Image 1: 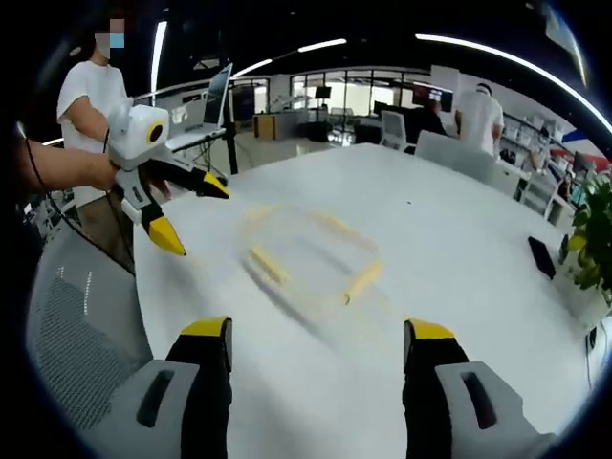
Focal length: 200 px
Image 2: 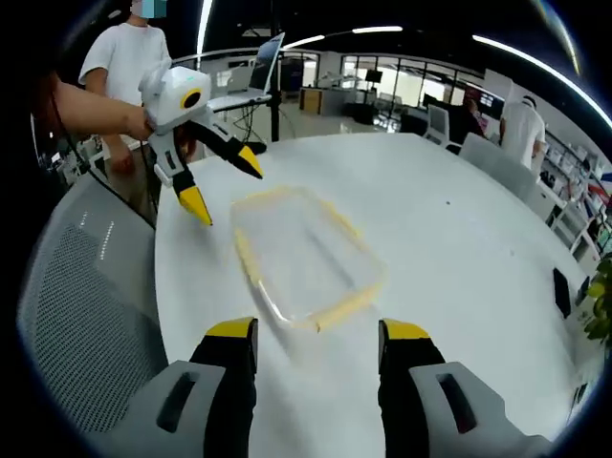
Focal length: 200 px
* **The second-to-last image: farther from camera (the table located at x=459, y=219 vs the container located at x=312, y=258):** The table.
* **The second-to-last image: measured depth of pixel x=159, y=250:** 32 cm.
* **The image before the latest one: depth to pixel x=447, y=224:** 40 cm.
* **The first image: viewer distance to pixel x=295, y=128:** 466 cm.
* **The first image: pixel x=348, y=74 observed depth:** 454 cm.
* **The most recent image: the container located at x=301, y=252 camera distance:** 28 cm.
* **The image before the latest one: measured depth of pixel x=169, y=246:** 17 cm.
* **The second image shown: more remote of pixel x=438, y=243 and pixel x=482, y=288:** Pixel x=438, y=243.
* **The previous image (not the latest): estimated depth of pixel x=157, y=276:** 27 cm.
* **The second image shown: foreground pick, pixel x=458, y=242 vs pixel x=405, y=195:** Pixel x=458, y=242.
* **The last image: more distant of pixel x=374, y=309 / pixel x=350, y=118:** Pixel x=350, y=118.
